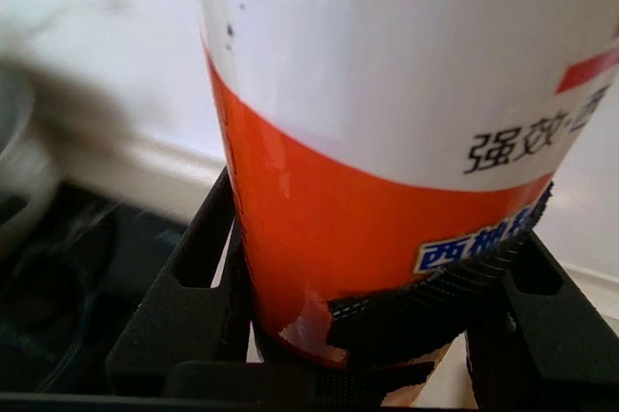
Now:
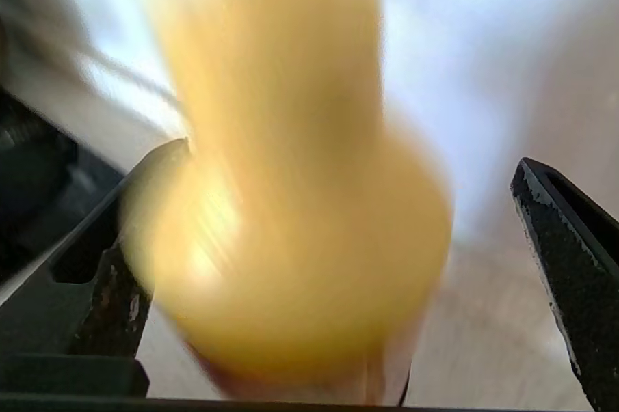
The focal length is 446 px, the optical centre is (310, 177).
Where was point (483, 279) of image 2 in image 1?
hidden
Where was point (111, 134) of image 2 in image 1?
[175, 202]
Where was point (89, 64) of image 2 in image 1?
[138, 149]
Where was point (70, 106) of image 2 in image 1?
[130, 182]
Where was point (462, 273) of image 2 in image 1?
hidden
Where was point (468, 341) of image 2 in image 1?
hidden
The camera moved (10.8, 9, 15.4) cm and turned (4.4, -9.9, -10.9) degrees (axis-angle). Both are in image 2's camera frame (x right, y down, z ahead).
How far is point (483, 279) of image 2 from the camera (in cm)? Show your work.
In image 1: hidden, so can't triangulate
Depth ≈ 28.7 cm
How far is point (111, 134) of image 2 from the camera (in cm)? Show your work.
In image 1: (175, 202)
Lens distortion: small
Corrected for the turn = (175, 202) rotated by (-4.4, 9.9, 10.9) degrees = (249, 217)
Parallax in x = 249 − 111 = 138 px
Pixels from centre = 249 − 310 = -61 px
Depth = (focal length × move right − pixels from centre × move ahead) / parallax = (446 × 10.8 − (-61) × 15.4) / 138 = (4816.8 − (-939.4)) / 138 = 5756.2 / 138 = 41.7 cm
